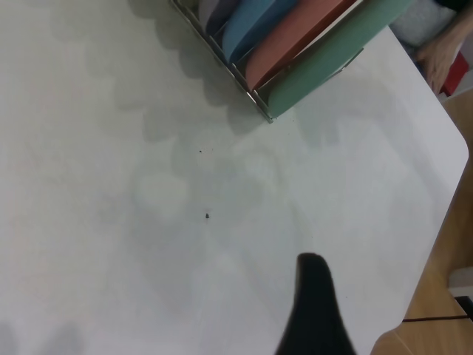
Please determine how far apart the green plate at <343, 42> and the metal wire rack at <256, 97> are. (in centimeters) 15.7 cm
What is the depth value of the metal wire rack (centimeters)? 51.0 cm
